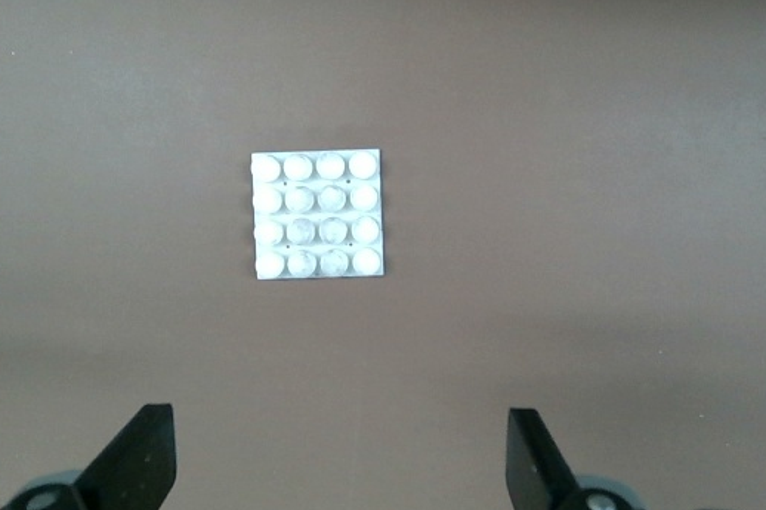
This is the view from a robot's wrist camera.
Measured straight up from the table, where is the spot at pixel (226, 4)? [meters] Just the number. 0.000
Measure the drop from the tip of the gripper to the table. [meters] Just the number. 0.418
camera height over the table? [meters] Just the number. 0.579
